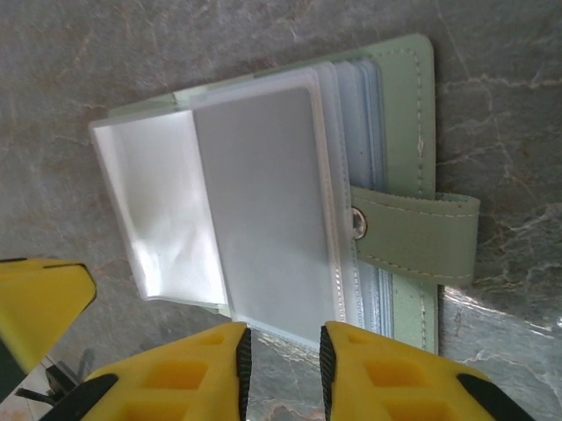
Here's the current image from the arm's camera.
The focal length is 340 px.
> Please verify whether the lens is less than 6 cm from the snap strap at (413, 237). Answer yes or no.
No.
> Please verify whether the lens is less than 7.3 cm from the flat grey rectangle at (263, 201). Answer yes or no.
No.
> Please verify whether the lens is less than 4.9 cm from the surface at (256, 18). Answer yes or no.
No.
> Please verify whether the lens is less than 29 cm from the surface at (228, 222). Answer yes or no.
Yes.
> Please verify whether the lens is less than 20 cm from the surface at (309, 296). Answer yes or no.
Yes.
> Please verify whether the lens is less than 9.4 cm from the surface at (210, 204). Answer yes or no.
No.
